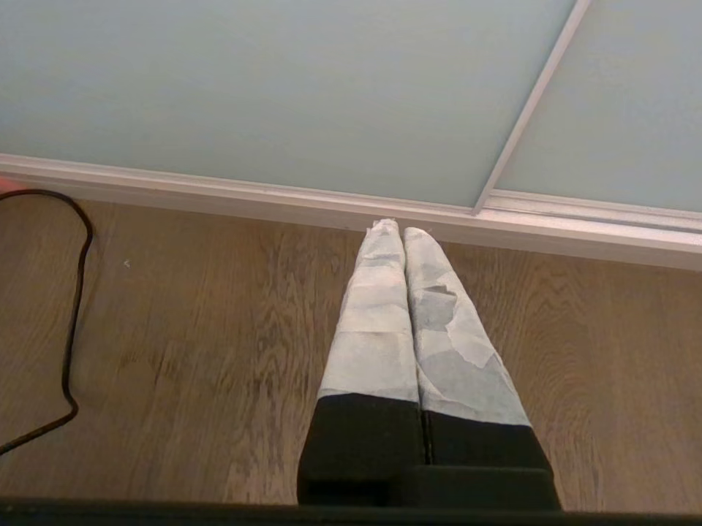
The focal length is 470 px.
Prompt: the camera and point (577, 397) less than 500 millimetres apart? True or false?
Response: false

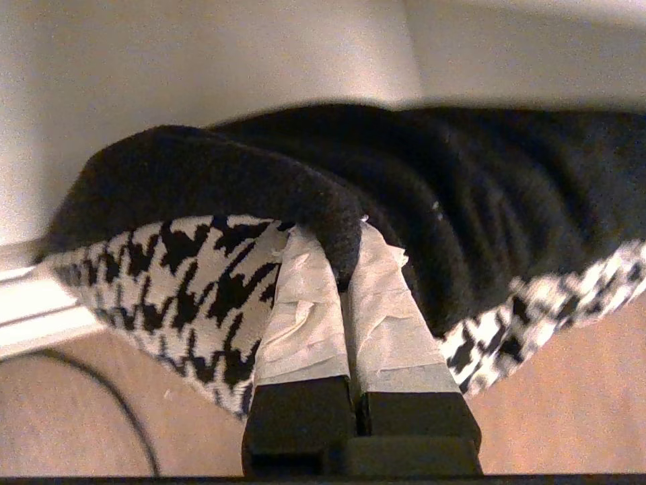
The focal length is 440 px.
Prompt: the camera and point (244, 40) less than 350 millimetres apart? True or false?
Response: false

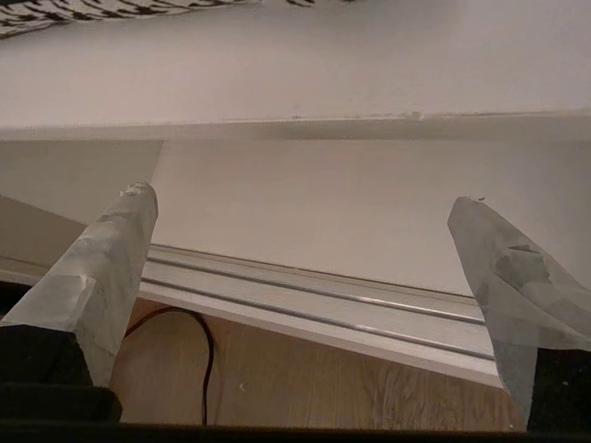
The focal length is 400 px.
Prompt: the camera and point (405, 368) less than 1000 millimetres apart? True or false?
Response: true

